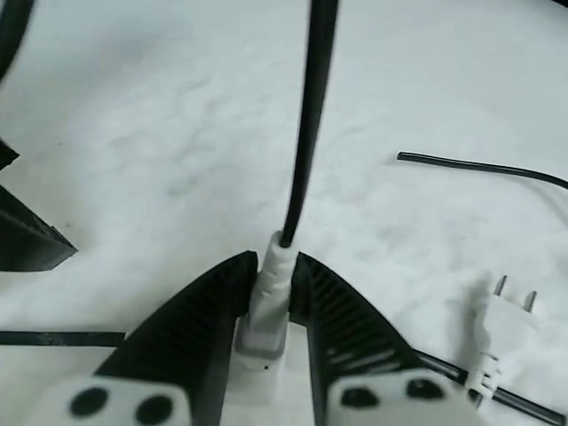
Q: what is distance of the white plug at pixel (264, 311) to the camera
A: 12.5 centimeters
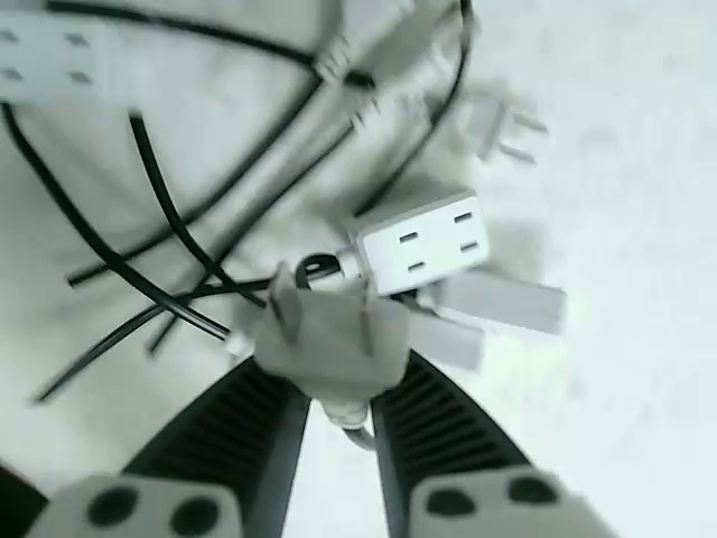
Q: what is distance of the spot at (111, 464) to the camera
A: 24.6 centimeters
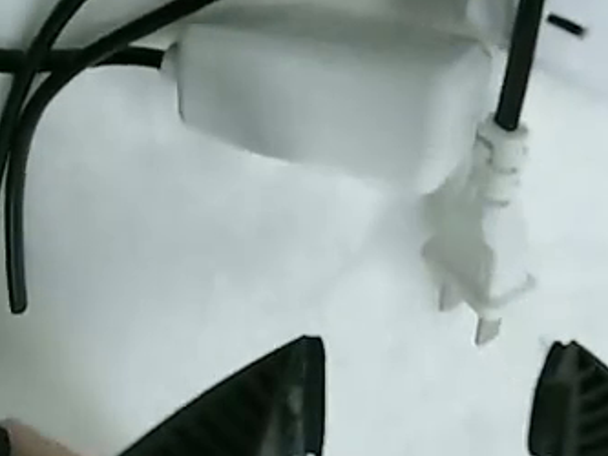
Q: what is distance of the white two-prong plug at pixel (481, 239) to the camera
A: 16.5 centimeters
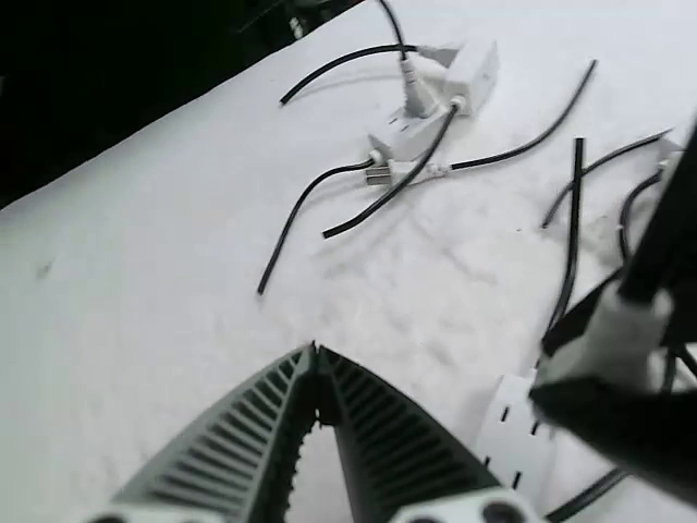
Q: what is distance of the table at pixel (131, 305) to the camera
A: 33.5 centimeters
